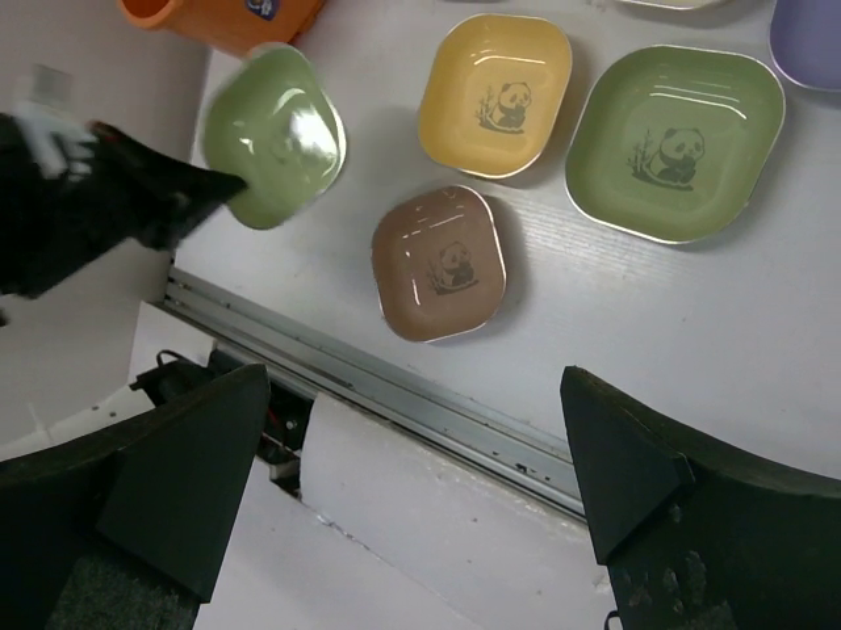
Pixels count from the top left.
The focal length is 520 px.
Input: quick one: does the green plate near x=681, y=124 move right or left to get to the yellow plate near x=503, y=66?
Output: left
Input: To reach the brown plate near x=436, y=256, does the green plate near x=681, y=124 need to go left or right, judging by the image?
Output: left
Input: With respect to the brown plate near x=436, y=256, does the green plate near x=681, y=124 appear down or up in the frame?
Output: up
